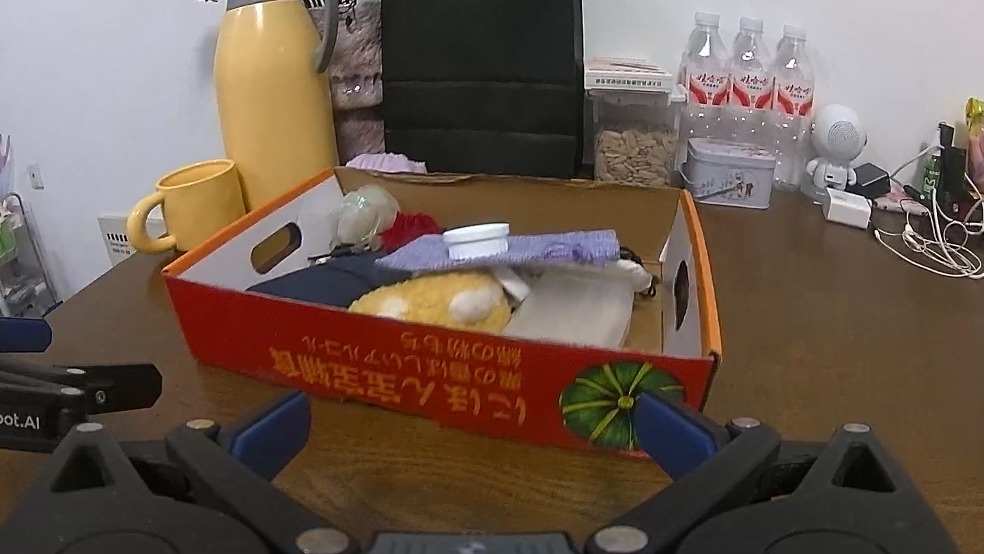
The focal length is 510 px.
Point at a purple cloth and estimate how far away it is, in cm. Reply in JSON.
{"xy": [584, 247], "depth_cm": 27.3}
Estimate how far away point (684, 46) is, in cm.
59.7
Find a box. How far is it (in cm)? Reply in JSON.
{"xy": [538, 392], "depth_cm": 23.3}
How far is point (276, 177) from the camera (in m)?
0.54
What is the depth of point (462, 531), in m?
0.21
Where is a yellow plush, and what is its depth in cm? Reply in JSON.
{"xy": [462, 300], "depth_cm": 27.9}
